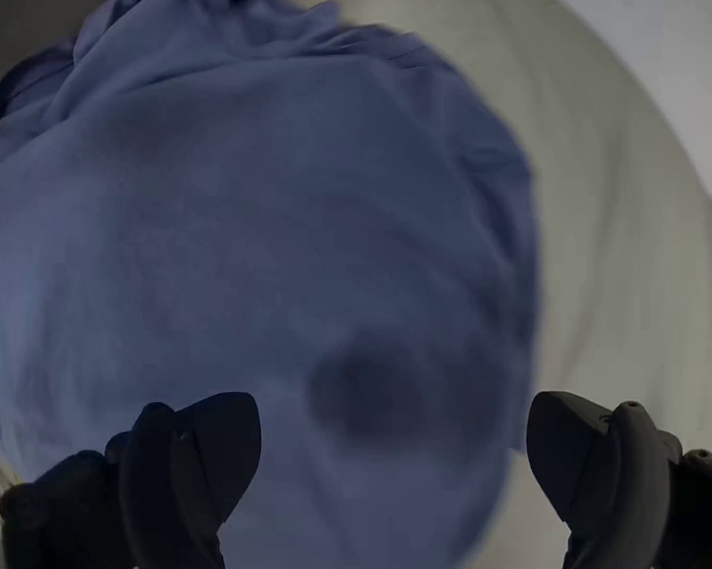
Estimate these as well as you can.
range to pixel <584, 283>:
0.185 meters
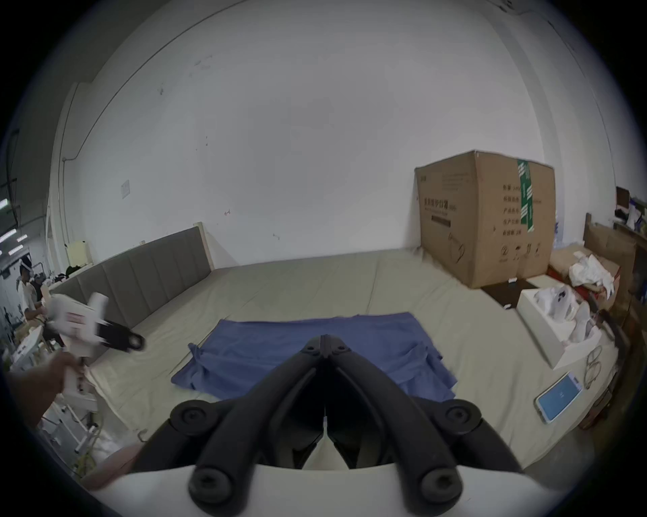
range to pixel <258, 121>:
0.968 meters
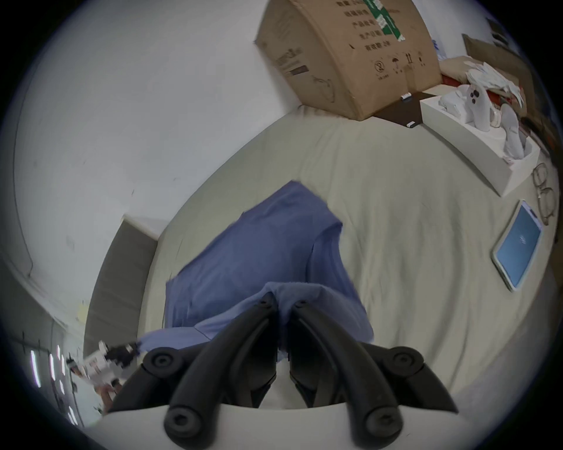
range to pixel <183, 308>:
0.402 meters
